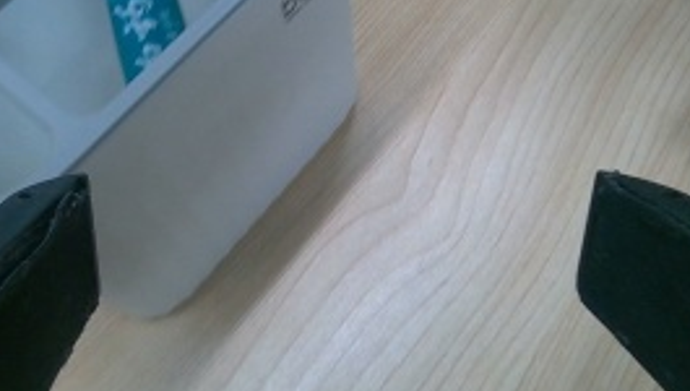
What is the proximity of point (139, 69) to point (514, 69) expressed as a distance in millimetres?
171

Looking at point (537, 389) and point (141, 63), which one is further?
point (537, 389)

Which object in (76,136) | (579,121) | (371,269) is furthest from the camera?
(579,121)

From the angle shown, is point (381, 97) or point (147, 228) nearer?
point (147, 228)

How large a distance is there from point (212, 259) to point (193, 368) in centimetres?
4.2

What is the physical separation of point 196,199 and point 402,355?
95 mm

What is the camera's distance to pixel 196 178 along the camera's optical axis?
17.7 cm

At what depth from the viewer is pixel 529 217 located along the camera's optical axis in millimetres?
233

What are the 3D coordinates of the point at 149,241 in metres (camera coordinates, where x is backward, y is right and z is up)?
(-0.179, -0.064, -0.015)

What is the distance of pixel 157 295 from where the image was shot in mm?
206

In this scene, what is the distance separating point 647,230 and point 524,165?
16.0 centimetres

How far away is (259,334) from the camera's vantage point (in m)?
0.220

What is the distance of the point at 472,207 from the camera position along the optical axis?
236 millimetres

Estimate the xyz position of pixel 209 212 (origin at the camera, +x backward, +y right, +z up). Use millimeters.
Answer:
(-199, -49, -6)

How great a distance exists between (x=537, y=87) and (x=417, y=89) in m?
0.051

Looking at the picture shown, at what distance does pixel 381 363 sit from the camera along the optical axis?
0.213 metres

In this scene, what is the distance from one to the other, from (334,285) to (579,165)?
4.35 inches

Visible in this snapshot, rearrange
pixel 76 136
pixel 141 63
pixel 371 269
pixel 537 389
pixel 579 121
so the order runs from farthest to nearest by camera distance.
pixel 579 121, pixel 371 269, pixel 537 389, pixel 141 63, pixel 76 136

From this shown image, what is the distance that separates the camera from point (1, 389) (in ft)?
0.211

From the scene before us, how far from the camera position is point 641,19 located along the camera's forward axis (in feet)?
0.884

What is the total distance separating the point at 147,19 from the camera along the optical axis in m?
0.160

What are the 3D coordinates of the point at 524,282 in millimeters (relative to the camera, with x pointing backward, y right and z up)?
(-223, 66, -32)

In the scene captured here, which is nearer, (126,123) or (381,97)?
(126,123)
